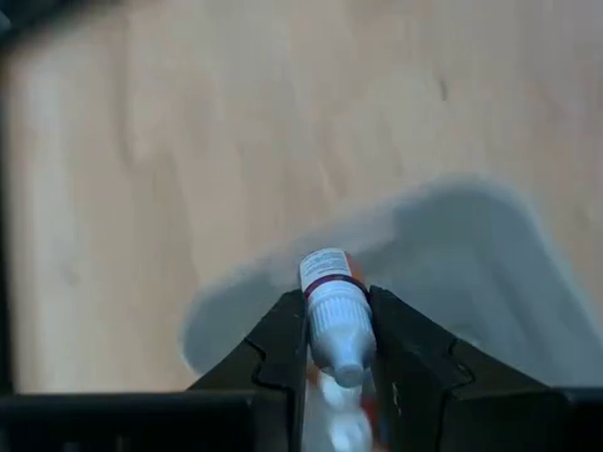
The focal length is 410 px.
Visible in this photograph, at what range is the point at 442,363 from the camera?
0.218 feet

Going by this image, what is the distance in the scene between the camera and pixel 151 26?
0.934 feet

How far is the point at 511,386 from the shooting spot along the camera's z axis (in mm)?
60

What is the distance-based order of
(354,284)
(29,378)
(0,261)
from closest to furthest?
(354,284) < (29,378) < (0,261)

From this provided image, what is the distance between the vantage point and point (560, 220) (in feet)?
0.61

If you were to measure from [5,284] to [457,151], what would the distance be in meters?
0.31

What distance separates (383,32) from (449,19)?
35 mm

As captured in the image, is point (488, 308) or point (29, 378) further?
point (29, 378)

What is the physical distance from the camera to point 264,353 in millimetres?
70

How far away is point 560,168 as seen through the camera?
19.1cm

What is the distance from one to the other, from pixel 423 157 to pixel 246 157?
10.1cm

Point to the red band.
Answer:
[334, 278]

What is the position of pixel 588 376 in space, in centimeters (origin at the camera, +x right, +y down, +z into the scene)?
(12.2, 6.4, 17.3)

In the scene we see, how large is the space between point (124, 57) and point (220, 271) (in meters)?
0.17

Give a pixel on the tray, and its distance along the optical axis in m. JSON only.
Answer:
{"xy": [493, 263], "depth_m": 0.191}

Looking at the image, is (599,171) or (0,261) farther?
(0,261)

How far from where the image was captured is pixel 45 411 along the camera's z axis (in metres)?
0.04

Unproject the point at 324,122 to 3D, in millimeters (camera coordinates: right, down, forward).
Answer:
(13, -59, 232)

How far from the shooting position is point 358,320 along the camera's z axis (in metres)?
0.09
